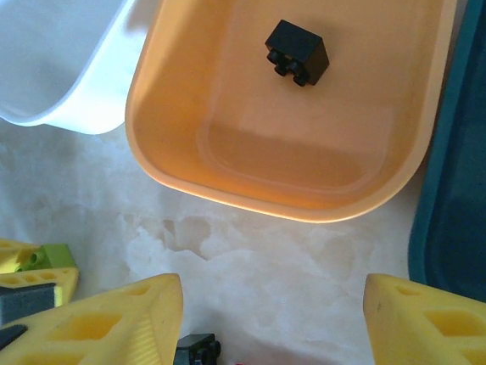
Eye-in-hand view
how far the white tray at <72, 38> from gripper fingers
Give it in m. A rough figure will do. Something like 0.33 metres.
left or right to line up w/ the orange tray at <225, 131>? Going by the photo, left.
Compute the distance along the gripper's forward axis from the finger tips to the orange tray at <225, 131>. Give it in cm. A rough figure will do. Roughly 16 centimetres.
